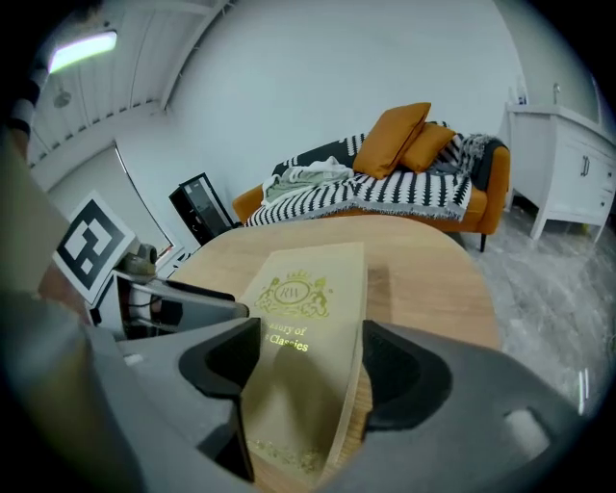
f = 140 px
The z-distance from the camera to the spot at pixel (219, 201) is 178 cm.
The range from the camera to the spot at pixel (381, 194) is 58 cm.
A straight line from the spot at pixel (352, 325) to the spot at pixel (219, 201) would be 223 cm long.
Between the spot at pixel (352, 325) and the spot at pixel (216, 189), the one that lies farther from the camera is the spot at pixel (216, 189).
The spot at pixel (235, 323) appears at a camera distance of 7 cm.
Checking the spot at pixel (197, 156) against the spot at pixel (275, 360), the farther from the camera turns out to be the spot at pixel (197, 156).
